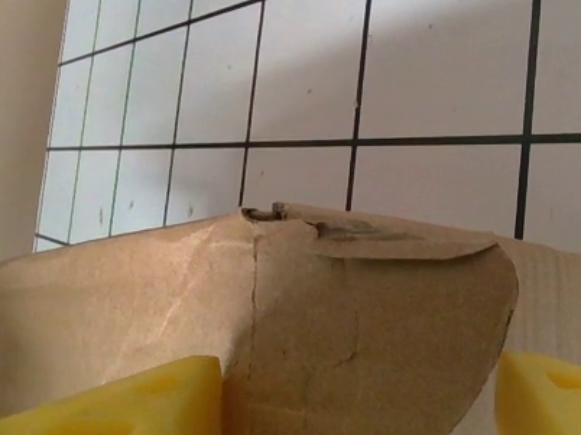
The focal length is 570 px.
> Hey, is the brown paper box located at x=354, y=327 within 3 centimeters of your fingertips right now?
Yes
